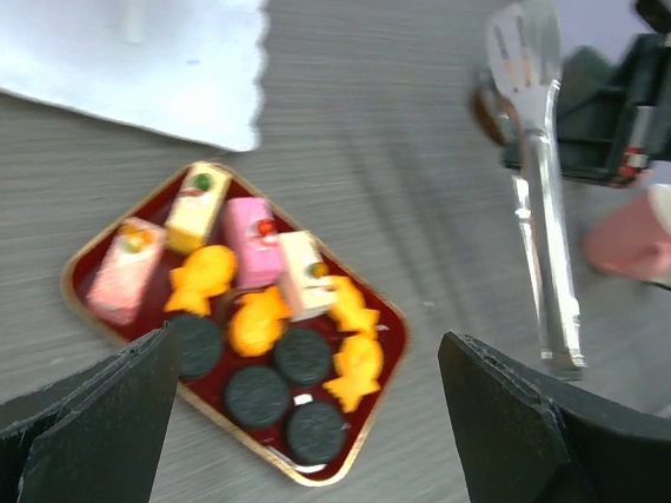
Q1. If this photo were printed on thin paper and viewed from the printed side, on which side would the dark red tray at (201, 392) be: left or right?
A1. left

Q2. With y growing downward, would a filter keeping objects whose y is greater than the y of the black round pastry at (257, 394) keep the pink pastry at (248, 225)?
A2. no

